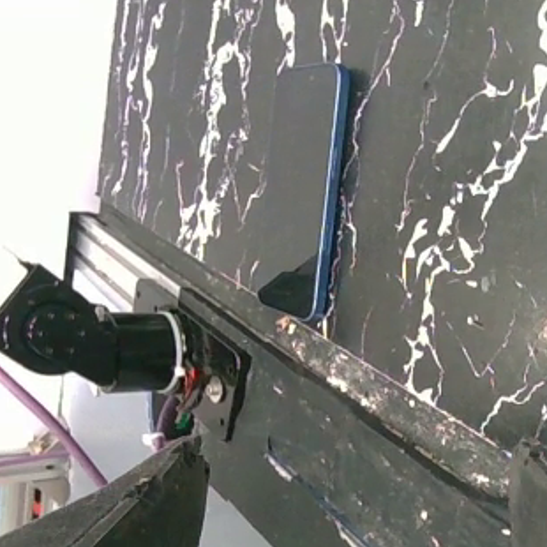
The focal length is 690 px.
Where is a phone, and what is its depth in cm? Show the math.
Position in the image: (313, 92)
Opposite edges: (288, 313), (315, 66)
Apparent size = √((315 - 288)² + (313 - 66)²) = 248 px
Real size ≈ 14.4 cm
Distance = focal length × real size / apparent size = 690 × 14.4 / 248 = 40.1 cm
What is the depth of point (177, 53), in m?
0.558
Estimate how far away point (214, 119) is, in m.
0.510
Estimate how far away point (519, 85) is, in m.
0.295
